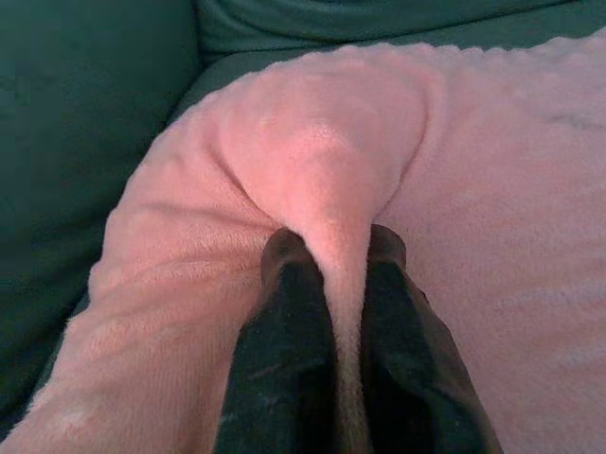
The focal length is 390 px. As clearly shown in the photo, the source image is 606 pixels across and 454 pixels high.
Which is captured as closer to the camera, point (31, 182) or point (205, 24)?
point (31, 182)

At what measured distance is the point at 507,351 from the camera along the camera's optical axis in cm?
8.3

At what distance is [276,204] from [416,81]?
0.230ft

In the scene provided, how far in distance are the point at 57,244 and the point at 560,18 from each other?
0.408 metres

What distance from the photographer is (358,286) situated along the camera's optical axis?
0.218 ft

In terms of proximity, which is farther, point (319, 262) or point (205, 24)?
point (205, 24)

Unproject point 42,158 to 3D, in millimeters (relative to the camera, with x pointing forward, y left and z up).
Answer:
(182, 127, 33)

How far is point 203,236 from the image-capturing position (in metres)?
0.107

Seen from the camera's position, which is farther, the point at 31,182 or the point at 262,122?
the point at 31,182

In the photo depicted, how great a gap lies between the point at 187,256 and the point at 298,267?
0.043 metres

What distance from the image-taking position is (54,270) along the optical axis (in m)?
0.170

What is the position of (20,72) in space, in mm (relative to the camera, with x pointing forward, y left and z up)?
(191, 145, 78)

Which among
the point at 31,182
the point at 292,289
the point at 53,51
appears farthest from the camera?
the point at 53,51

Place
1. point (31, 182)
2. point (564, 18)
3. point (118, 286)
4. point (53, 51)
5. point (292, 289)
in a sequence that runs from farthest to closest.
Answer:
point (564, 18)
point (53, 51)
point (31, 182)
point (118, 286)
point (292, 289)

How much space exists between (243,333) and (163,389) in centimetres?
1.9

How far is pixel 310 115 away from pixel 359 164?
22mm

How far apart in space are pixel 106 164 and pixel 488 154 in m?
0.195

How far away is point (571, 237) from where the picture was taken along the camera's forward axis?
0.103 metres

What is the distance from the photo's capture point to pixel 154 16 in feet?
0.961

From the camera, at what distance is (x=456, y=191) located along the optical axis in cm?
11.7

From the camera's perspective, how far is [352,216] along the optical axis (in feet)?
0.250

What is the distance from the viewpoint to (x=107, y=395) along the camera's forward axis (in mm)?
70

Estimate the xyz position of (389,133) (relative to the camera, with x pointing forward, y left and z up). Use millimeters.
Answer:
(109, -23, 27)
